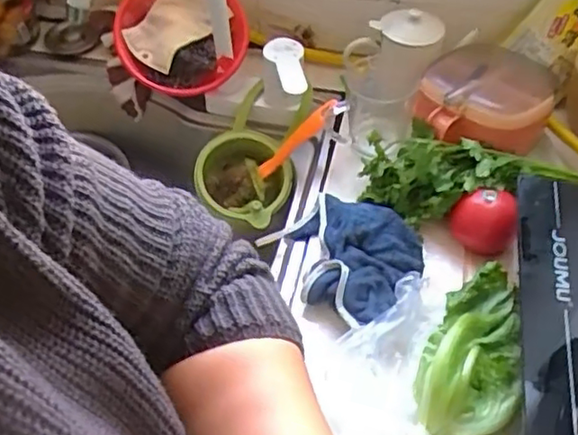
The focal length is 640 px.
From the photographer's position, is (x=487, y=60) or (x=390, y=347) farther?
(x=487, y=60)

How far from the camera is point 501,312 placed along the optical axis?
0.617 metres

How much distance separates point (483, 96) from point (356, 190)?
0.179 meters

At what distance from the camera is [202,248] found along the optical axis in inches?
13.11

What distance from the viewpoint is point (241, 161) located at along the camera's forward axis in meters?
0.879

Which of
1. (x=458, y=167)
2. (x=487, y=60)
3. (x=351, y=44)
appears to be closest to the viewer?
(x=458, y=167)

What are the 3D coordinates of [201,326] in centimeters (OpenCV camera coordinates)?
(-4.3, 5.4, 31.8)

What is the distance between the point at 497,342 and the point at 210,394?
370mm

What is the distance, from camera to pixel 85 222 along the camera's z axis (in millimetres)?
263

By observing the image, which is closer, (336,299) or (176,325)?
(176,325)

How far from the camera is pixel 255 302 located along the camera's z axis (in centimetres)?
33.1

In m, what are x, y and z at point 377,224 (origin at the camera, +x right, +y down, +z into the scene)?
(0.097, 0.008, 0.707)

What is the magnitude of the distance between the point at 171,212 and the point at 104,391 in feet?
0.339

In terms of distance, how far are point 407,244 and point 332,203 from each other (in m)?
0.093

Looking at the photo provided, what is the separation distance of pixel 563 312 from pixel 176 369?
0.400 metres

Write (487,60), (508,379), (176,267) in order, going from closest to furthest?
(176,267) → (508,379) → (487,60)

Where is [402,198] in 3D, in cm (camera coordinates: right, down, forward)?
(12.8, -2.1, 72.5)

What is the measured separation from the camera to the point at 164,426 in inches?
10.58

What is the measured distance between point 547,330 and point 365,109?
36.9 cm

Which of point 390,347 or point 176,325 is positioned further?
point 390,347

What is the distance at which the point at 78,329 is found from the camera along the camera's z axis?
24.1 centimetres

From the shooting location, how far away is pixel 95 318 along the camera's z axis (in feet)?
0.806

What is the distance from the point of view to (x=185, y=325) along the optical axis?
318 millimetres
